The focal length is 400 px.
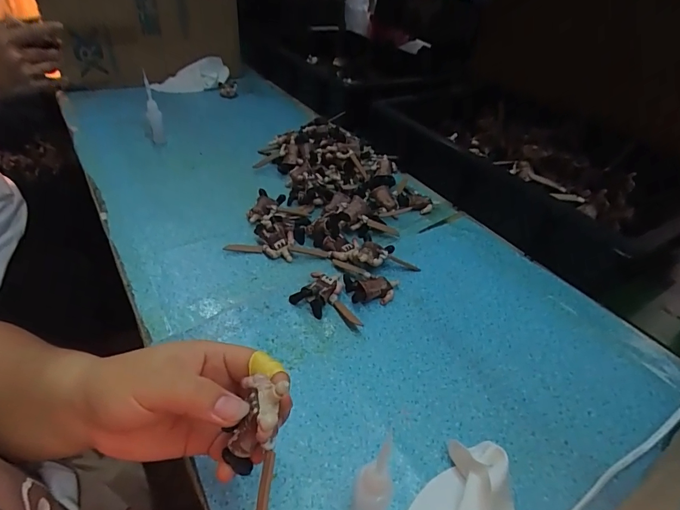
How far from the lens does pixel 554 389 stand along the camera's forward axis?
365 mm

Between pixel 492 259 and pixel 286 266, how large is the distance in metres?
0.251

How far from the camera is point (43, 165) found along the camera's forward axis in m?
1.048

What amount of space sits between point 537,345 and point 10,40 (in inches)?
27.63

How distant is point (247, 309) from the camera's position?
412mm

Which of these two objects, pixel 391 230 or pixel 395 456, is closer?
pixel 395 456

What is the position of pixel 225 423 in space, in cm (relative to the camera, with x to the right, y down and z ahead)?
(-6.1, 9.0, 21.6)

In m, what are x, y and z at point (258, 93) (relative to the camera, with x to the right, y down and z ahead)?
(-0.190, -0.378, 0.945)

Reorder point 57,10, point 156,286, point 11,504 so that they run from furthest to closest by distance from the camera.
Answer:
point 57,10 → point 156,286 → point 11,504

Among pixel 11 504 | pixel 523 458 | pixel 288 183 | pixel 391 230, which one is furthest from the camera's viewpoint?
pixel 288 183

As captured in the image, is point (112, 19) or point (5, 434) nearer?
point (5, 434)

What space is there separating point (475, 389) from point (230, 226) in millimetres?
339

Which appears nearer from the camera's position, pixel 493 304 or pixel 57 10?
pixel 493 304

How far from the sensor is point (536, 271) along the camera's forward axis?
493 mm

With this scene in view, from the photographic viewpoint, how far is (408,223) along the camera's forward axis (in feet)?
1.785

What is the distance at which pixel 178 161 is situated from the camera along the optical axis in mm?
669

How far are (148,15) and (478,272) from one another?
886 mm

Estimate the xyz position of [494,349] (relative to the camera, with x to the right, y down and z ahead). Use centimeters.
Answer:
(15.2, 9.3, 39.7)

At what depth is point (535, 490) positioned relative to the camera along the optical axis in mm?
298

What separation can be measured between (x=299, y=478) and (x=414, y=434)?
9.6 cm

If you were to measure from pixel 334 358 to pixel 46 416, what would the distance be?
215mm

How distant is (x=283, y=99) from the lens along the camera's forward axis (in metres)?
0.941

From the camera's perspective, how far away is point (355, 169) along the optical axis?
60.8 cm
